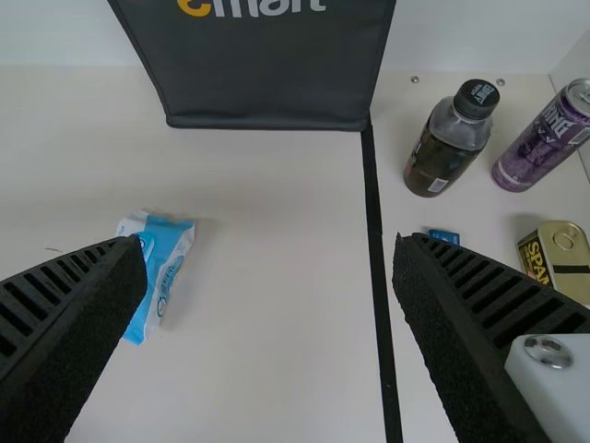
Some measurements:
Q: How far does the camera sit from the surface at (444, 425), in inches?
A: 15.0 in
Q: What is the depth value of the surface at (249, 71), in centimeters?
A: 45.0 cm
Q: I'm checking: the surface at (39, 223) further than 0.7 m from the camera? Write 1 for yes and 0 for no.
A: 0
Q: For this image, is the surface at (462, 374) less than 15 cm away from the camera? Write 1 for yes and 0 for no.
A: 1
